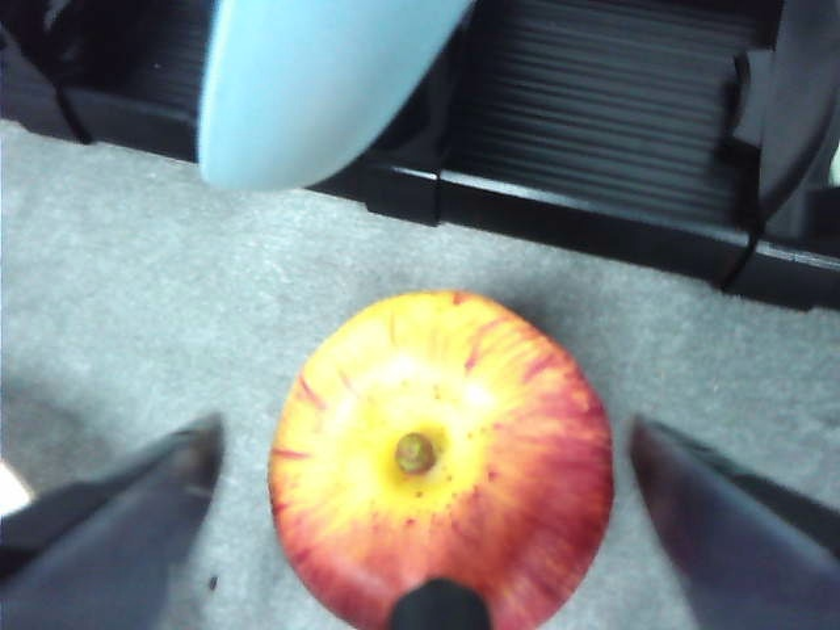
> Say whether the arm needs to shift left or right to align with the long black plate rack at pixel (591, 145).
right
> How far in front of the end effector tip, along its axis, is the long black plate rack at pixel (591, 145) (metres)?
about 0.079 metres
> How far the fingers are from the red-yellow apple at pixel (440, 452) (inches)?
about 1.1 inches
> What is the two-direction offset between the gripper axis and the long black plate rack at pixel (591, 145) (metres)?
right 0.051 metres and up 0.054 metres
